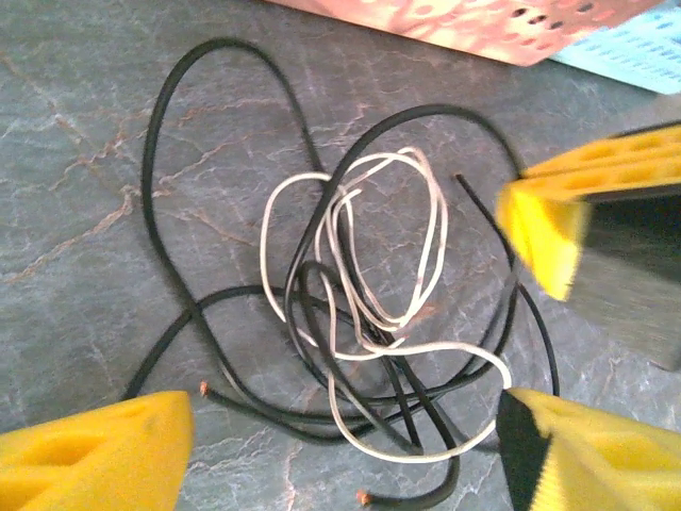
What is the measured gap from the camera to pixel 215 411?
0.14 m

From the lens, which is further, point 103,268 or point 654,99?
point 654,99

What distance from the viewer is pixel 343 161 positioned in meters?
0.17

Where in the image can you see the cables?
(362,330)

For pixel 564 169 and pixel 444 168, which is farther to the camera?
pixel 444 168

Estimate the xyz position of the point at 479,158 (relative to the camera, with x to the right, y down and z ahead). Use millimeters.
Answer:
(78, -53, 226)

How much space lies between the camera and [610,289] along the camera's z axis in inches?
4.51

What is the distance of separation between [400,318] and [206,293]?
0.08 m

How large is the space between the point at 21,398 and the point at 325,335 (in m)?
0.10

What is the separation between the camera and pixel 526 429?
0.261ft

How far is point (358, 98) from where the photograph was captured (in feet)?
0.62

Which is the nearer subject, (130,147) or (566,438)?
(566,438)

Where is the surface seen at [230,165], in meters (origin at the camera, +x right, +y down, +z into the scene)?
(-0.039, -0.033, 0.153)

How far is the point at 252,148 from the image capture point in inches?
6.25

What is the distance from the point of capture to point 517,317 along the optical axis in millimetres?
223

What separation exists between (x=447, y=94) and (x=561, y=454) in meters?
0.19

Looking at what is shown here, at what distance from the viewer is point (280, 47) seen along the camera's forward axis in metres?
0.17

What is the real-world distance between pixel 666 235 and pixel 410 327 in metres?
0.10
